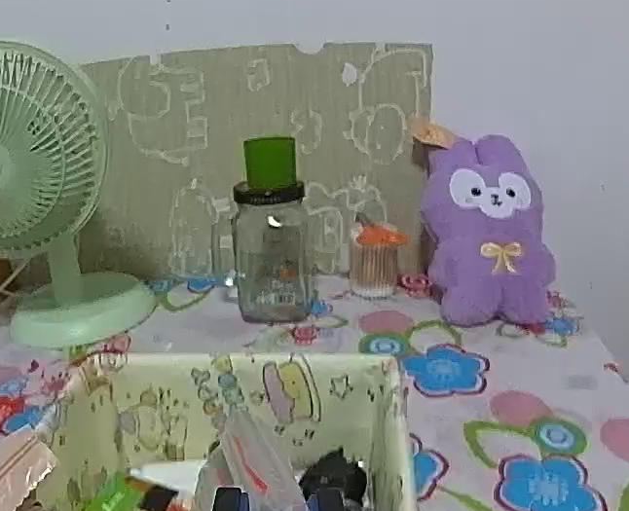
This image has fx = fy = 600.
Which would the camera see as farther away: the spot at pixel <163, 300> or the spot at pixel <409, 480>?
[A] the spot at pixel <409, 480> [B] the spot at pixel <163, 300>
Answer: [B] the spot at pixel <163, 300>
How distant is the spot at pixel <163, 300> from the spot at pixel <527, 29>?
[A] 11.3cm [B] 5.1cm [C] 24.7cm [D] 54.3cm
Answer: [D] 54.3cm
Who is nearer to the camera, the spot at pixel <74, 158> or the spot at pixel <527, 29>?
[A] the spot at pixel <74, 158> [B] the spot at pixel <527, 29>
Answer: [A] the spot at pixel <74, 158>
Give me the range from the camera to the spot at pixel <558, 120>.
[A] 68.4cm [B] 48.1cm
Answer: [A] 68.4cm
